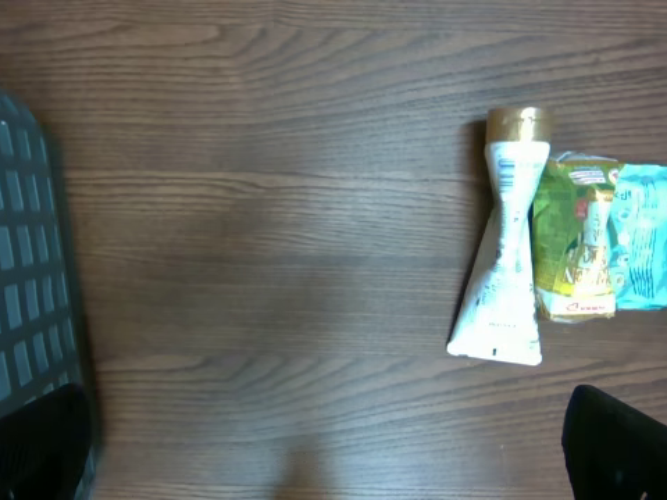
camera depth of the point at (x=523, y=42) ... 39 centimetres
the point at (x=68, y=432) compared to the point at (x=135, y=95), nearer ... the point at (x=68, y=432)
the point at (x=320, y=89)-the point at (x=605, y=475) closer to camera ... the point at (x=605, y=475)
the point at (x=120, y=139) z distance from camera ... 38 centimetres
